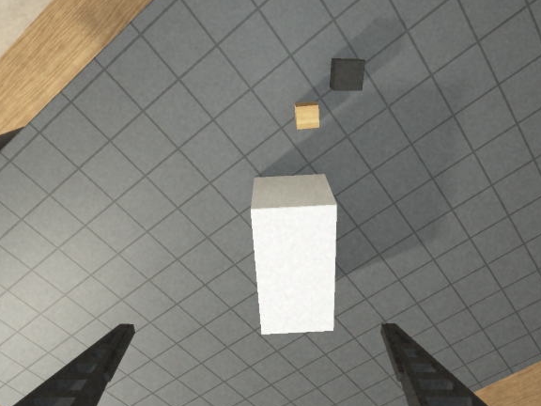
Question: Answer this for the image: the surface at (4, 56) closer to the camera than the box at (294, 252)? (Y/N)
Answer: N

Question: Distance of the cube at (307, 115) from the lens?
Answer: 36.6 centimetres

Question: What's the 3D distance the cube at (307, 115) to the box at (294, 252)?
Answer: 14.5 centimetres

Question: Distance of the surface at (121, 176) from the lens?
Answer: 42.1 centimetres

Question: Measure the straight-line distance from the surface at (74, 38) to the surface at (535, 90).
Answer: 107.7 centimetres

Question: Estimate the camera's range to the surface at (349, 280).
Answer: 48.7 centimetres

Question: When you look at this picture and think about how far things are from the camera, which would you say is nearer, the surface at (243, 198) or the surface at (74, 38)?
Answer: the surface at (243, 198)

